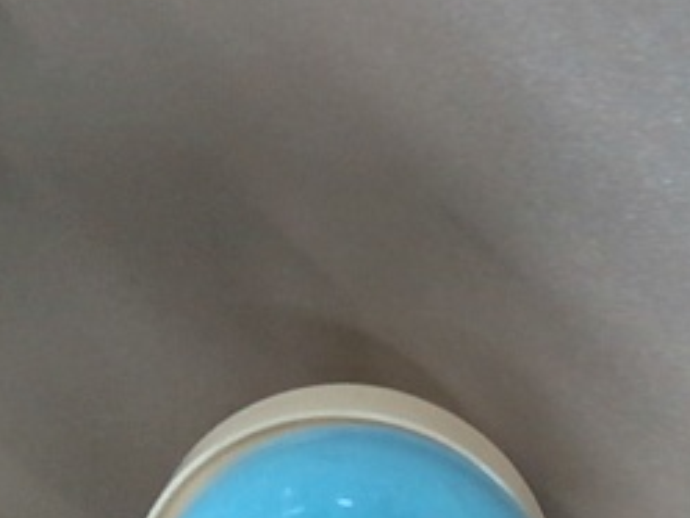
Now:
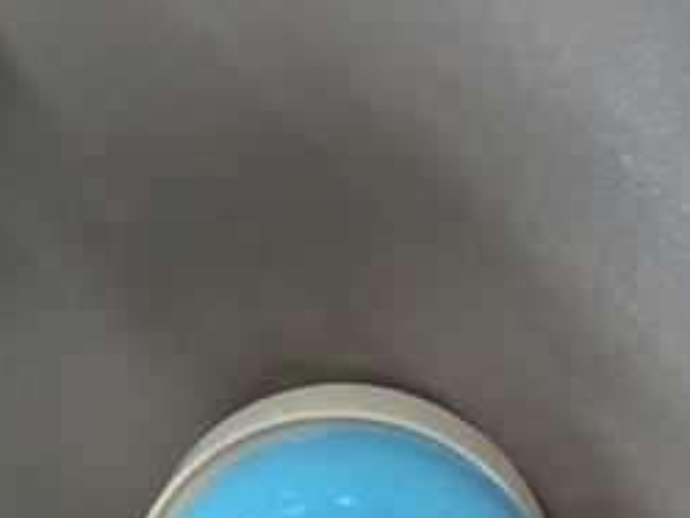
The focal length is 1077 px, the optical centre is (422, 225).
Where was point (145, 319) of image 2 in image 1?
[107, 209]
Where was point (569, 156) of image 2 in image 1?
[474, 59]
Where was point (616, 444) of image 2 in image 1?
[521, 313]
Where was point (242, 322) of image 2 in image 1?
[192, 210]
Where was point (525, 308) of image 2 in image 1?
[438, 194]
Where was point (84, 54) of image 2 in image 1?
out of view
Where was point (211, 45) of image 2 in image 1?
out of view
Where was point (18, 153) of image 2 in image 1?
out of view
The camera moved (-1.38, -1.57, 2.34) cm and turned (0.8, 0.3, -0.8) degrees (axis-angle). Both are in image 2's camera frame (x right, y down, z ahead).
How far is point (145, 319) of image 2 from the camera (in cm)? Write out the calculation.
Match in image 1: (107, 209)
Lens distortion: small
With the camera's turn undone = (107, 209) rotated by (-0.8, -0.3, 0.8) degrees = (101, 220)
Parallax in y = 220 - 319 = -99 px
Pixels from centre = 220 - 225 = -5 px
Depth = (focal length * move down - pixels from centre * move ahead) / parallax = (1077 * (-1.57) - (-5) * 2.34) / (-99) = (-1690.89 - (-11.7)) / (-99) = -1679.19 / (-99) = 17.0 cm
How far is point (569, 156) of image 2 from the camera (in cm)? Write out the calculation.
Match in image 1: (474, 59)
Lens distortion: small
With the camera's turn undone = (474, 59) rotated by (-0.8, -0.3, 0.8) degrees = (470, 75)
Parallax in x = 470 - 569 = -99 px
Pixels from centre = 470 - 422 = 48 px
Depth = (focal length * move right - pixels from centre * move ahead) / parallax = (1077 * (-1.38) - 48 * 2.34) / (-99) = (-1486.26 - 112.32) / (-99) = -1598.58 / (-99) = 16.1 cm
